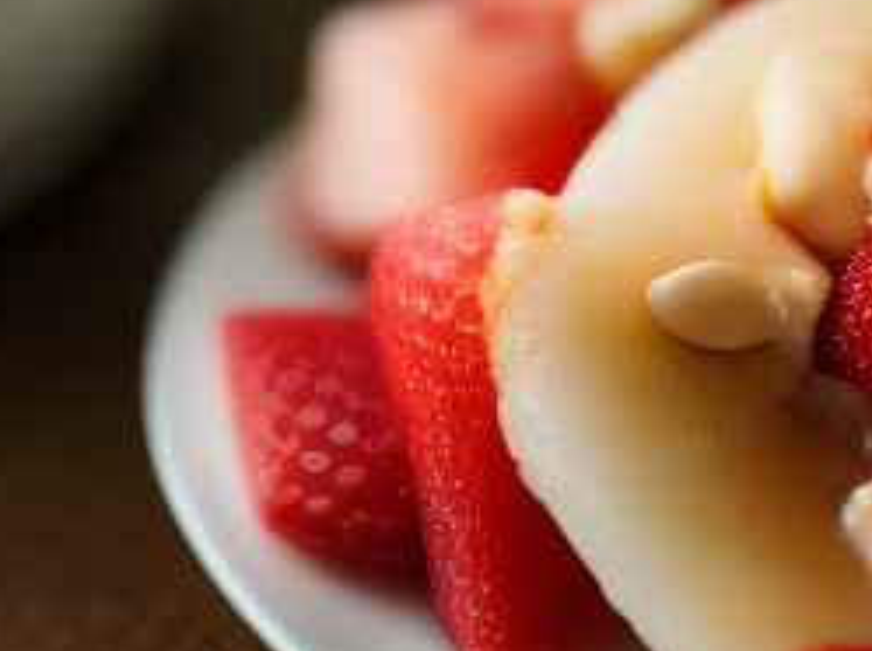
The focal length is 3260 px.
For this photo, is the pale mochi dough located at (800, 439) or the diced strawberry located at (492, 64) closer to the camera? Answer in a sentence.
Looking at the pale mochi dough located at (800, 439) and the diced strawberry located at (492, 64), the camera sits closer to the pale mochi dough.
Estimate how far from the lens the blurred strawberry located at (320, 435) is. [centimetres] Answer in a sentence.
The camera is separated from the blurred strawberry located at (320, 435) by 29.1 centimetres.
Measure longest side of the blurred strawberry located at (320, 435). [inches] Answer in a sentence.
Physically, the blurred strawberry located at (320, 435) is about 1.0 inches in length.
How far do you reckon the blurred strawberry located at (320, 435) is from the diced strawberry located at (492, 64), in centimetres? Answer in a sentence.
The diced strawberry located at (492, 64) lies at a distance from the blurred strawberry located at (320, 435) of about 4.7 centimetres.
